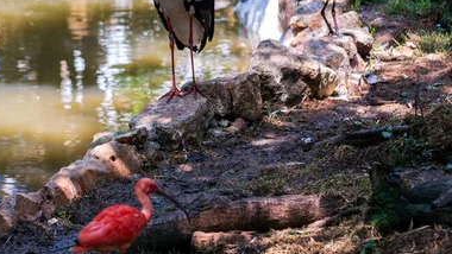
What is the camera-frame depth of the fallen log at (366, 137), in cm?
945.3
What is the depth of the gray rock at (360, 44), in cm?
1450.8
